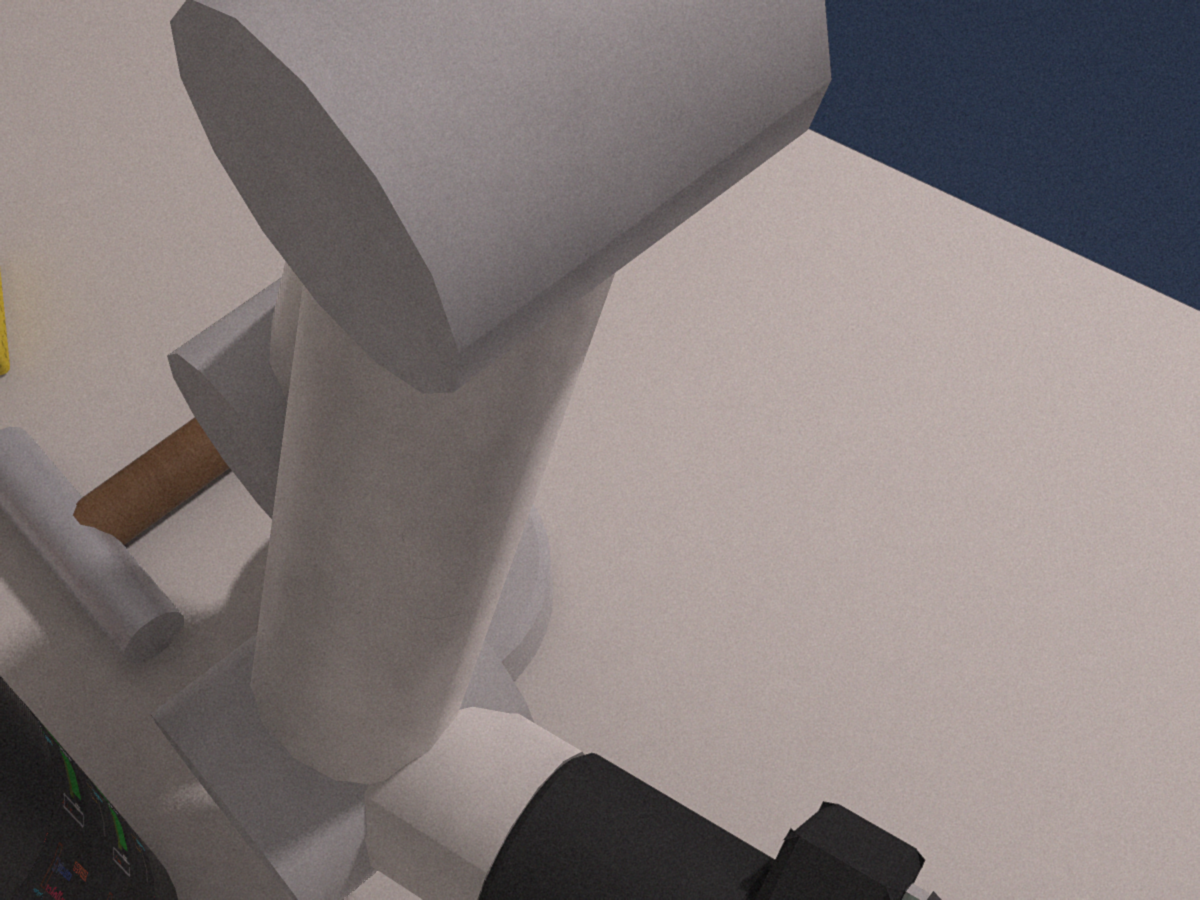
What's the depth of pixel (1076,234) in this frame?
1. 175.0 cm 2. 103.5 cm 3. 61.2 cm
1. 175.0 cm
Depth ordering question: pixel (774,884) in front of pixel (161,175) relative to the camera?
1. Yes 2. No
1. Yes
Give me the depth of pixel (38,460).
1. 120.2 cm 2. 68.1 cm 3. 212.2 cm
2. 68.1 cm
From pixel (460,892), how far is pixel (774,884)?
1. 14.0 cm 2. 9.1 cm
2. 9.1 cm
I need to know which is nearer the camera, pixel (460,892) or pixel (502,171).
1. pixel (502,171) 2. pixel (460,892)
1. pixel (502,171)
